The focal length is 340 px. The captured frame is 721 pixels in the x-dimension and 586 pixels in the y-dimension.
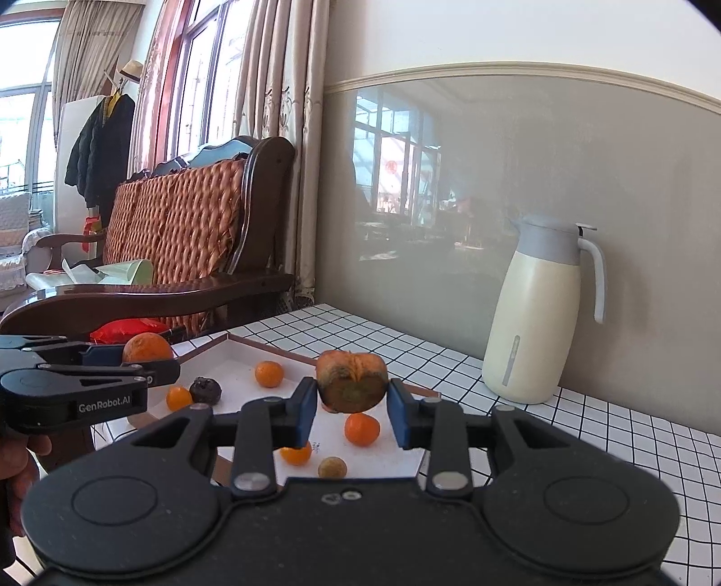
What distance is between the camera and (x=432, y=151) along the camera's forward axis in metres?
0.607

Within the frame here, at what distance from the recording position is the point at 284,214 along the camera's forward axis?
0.812 m

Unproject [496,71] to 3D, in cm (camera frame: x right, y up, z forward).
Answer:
(26.9, 44.2, 47.6)

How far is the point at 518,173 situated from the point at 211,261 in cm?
69.4

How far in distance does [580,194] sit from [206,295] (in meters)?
0.716

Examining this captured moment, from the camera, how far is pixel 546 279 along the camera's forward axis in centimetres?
40.1

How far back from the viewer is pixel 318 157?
0.761 m

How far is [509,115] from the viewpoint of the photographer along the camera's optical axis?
489mm

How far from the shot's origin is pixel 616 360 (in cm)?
44.6

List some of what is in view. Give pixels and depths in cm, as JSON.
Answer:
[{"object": "bruised persimmon", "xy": [352, 383], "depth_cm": 13.6}, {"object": "tray", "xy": [216, 347], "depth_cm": 47.8}]

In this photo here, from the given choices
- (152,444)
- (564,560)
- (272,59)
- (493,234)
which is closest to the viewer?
(564,560)

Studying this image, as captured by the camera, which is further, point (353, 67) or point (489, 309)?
point (353, 67)

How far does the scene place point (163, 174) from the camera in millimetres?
1188

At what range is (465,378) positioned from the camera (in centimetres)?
52.0

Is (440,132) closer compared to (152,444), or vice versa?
(152,444)

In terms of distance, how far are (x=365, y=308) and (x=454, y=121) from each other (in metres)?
0.459

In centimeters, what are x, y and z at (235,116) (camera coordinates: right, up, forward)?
(-35.5, 57.5, 85.2)

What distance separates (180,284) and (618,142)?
87.5 cm
